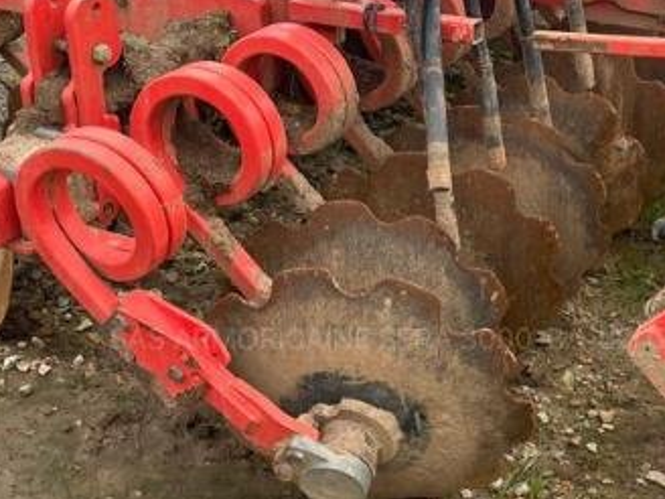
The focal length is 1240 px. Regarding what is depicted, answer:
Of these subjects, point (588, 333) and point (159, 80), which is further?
point (588, 333)

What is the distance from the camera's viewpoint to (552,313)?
324 cm

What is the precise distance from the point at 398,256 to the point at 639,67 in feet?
5.92

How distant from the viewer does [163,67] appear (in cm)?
299

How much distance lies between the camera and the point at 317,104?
2860 millimetres

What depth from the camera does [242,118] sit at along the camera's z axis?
266 cm

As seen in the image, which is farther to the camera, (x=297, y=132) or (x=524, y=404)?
(x=297, y=132)

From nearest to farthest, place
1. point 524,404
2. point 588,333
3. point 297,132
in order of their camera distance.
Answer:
point 524,404 → point 297,132 → point 588,333

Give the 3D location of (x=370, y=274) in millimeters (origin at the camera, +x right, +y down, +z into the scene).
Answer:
(88, 57, 2841)

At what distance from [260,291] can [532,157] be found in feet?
3.27

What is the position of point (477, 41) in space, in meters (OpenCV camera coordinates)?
(0.37, -0.52, 3.08)

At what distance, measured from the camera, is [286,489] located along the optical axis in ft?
9.87

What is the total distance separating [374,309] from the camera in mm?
2576

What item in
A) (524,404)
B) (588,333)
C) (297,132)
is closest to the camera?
(524,404)

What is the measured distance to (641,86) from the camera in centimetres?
382

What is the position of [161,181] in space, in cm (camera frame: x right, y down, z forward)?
(-34, -14, 256)

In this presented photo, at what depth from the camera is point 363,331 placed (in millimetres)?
2598

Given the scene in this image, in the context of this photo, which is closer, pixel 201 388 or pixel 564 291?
pixel 201 388

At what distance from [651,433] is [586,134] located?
90 cm

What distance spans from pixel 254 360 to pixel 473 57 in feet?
4.41

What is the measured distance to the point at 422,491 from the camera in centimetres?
273

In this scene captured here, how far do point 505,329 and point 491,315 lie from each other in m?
0.56

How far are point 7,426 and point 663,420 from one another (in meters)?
1.69
